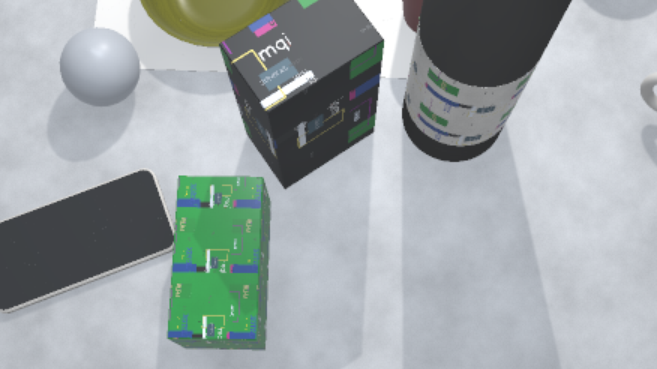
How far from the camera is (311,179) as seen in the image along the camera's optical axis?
691 millimetres

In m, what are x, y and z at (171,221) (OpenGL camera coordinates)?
(-0.133, -0.031, -0.675)

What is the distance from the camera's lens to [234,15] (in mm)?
733

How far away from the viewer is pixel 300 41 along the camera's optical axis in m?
0.54

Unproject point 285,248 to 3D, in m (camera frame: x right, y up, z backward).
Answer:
(-0.037, -0.054, -0.673)

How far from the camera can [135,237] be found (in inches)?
26.32

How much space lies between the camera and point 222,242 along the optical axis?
598mm

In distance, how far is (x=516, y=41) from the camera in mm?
483

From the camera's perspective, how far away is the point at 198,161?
2.286ft

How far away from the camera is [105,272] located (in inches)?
26.00

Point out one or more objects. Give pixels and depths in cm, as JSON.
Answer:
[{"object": "bottle", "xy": [489, 11], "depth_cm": 46.3}, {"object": "ball", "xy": [99, 66], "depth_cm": 65.5}, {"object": "box", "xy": [219, 263], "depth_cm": 59.4}]
